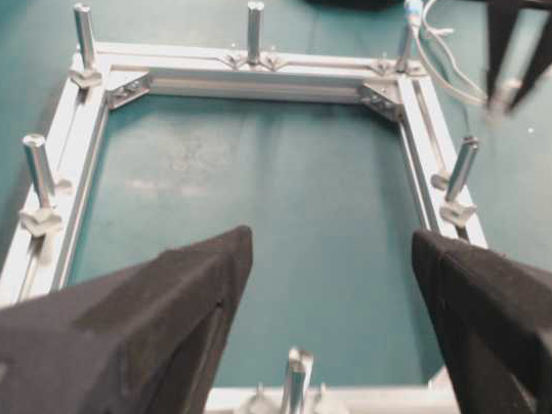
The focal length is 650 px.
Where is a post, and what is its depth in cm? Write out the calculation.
Pixel: (256, 6)
Endpoints: (254, 64), (256, 1)
Apparent size = √((256 - 254)² + (64 - 1)²) = 63 px
Physical size ≈ 5.5 cm
Distance from the camera = focal length × physical size / apparent size = 650 × 5.5 / 63 = 56.7 cm
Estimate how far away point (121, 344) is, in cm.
8.9
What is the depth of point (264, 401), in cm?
33.3
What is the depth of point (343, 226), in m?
0.479
